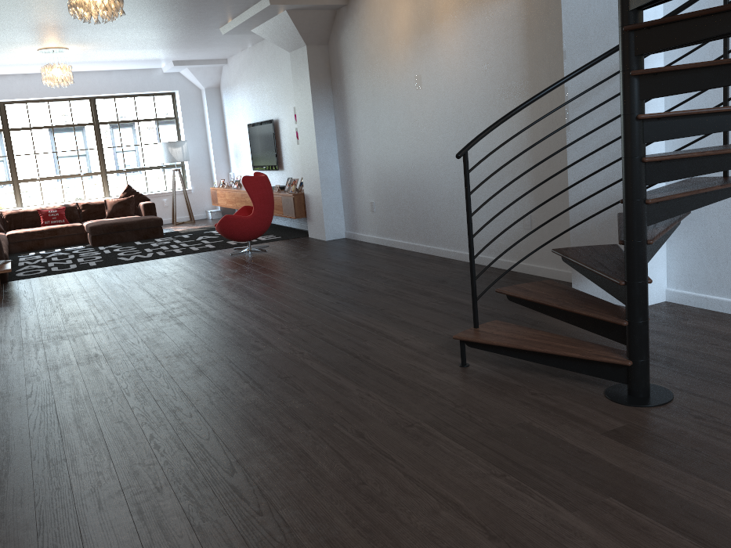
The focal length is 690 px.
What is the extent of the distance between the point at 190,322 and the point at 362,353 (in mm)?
1821

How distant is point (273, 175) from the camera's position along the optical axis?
11655 millimetres

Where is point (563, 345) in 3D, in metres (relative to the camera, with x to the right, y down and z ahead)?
(1.01, 0.36, 3.55)

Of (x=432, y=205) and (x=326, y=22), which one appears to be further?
(x=326, y=22)

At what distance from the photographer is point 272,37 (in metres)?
9.24

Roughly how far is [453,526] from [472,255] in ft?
6.05

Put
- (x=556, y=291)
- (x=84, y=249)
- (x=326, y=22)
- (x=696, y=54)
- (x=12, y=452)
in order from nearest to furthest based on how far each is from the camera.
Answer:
(x=12, y=452), (x=556, y=291), (x=696, y=54), (x=326, y=22), (x=84, y=249)

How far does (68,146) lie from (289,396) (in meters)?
11.1

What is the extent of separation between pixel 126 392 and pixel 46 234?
8267 millimetres

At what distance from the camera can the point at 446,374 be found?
3.81 m

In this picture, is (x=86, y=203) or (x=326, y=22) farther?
(x=86, y=203)

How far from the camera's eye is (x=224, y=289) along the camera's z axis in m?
6.70

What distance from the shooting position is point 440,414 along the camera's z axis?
10.8 ft

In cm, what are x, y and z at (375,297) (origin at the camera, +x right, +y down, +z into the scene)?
(8, 19, 580)

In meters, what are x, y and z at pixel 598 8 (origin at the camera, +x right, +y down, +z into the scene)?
(1.54, -1.76, 4.59)

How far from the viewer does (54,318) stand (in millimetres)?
6102

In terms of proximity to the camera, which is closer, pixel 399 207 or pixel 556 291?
pixel 556 291

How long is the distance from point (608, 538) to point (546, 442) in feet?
2.32

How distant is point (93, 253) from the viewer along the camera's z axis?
33.5ft

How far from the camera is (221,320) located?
5.47 metres

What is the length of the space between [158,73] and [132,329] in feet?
30.2

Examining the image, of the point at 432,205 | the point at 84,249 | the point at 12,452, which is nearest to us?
the point at 12,452

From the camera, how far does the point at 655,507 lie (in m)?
2.36
